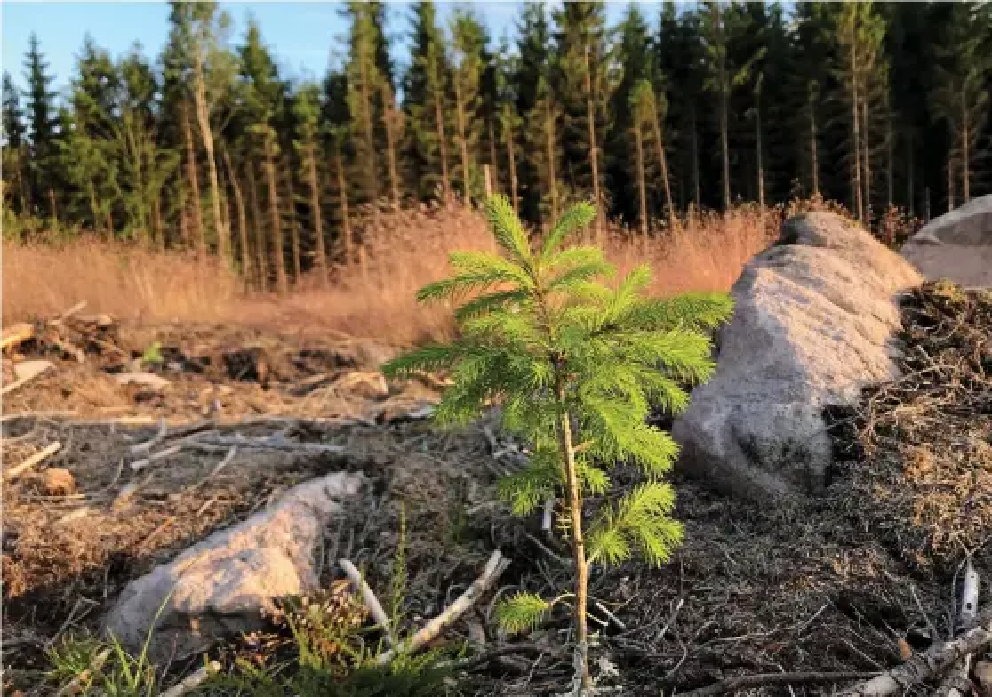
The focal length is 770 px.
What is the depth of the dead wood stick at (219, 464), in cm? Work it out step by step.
Edges: (237, 447), (199, 488)
Real size ≈ 22.4 cm
Apparent size = √((237 - 199)² + (488 - 447)²) = 56 px
Distance = focal length × real size / apparent size = 770 × 22.4 / 56 = 308.0 cm
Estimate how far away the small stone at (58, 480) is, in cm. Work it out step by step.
Edges: (40, 481), (75, 481)
Real size ≈ 13.5 cm
Apparent size = 75 - 40 = 35 px
Distance = focal length × real size / apparent size = 770 × 13.5 / 35 = 297.0 cm
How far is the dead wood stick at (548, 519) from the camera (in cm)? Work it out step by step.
Edges: (551, 498), (548, 535)
Real size ≈ 11.7 cm
Apparent size = √((551 - 548)² + (535 - 498)²) = 37 px
Distance = focal length × real size / apparent size = 770 × 11.7 / 37 = 243.5 cm
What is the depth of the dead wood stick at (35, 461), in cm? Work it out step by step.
Edges: (3, 479), (61, 443)
Real size ≈ 28.4 cm
Apparent size = √((61 - 3)² + (479 - 443)²) = 68 px
Distance = focal length × real size / apparent size = 770 × 28.4 / 68 = 321.6 cm
